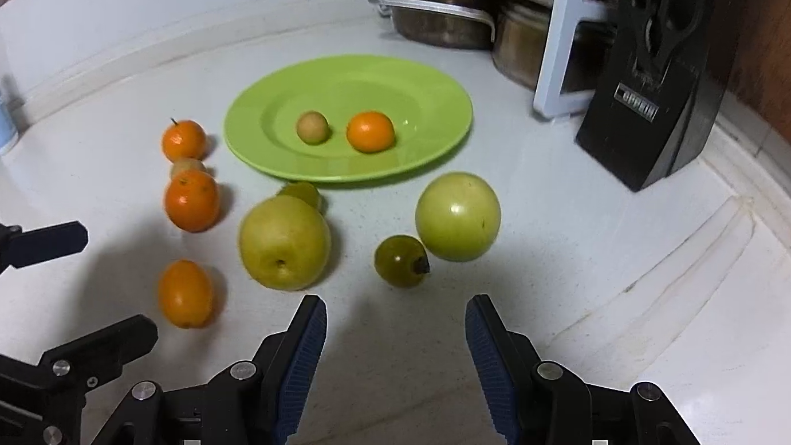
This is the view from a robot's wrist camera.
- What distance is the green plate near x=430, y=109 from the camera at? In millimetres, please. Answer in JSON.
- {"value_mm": 312}
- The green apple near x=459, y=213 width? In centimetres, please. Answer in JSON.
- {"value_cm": 4.7}
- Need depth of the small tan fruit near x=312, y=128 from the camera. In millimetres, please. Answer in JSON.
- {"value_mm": 264}
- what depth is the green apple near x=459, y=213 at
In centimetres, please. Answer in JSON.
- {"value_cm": 18.1}
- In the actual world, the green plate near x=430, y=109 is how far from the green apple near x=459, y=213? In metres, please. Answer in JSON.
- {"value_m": 0.160}
